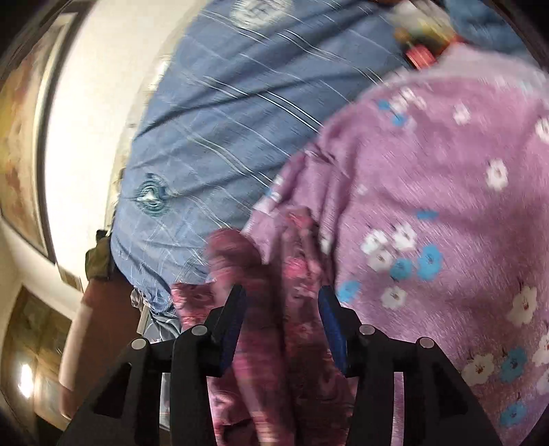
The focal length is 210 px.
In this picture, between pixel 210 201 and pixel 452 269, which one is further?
pixel 210 201

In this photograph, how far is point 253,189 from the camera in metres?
0.447

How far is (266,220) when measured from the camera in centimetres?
38.9

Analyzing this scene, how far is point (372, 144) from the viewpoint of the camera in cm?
22.1

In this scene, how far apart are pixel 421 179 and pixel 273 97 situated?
31.1 cm

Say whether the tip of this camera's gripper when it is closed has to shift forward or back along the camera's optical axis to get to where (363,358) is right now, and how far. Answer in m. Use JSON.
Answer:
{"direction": "back", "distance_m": 0.065}

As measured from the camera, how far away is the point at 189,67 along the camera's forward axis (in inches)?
12.93

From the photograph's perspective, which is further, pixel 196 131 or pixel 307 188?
pixel 196 131

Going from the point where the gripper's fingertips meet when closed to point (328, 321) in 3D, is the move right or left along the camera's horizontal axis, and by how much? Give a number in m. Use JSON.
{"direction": "right", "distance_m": 0.024}

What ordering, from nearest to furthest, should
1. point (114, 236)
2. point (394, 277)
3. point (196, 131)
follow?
point (394, 277)
point (196, 131)
point (114, 236)

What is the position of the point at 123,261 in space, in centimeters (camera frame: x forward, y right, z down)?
(70.3, -64.3, 11.4)

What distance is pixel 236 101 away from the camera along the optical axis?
352 millimetres

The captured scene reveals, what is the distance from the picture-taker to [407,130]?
0.591ft

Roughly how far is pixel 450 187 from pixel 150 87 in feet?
2.865

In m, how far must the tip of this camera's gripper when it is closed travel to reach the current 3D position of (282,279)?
0.079

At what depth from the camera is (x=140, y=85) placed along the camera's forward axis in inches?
19.84

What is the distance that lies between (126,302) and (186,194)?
753mm

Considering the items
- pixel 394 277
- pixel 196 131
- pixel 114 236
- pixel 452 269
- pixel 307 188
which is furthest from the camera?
pixel 114 236

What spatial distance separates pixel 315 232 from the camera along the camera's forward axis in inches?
9.78

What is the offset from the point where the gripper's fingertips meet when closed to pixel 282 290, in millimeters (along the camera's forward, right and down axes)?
(70, 4, 18)

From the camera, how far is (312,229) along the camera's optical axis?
251 mm

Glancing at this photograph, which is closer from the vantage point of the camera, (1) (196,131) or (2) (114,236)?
(1) (196,131)

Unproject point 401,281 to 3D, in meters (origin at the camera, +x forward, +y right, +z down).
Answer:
(0.141, 0.096, 0.036)

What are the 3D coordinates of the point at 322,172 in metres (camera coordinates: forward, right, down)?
(0.282, 0.063, -0.087)

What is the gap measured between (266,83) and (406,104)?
0.258m

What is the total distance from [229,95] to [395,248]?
396mm

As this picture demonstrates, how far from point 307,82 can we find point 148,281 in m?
0.821
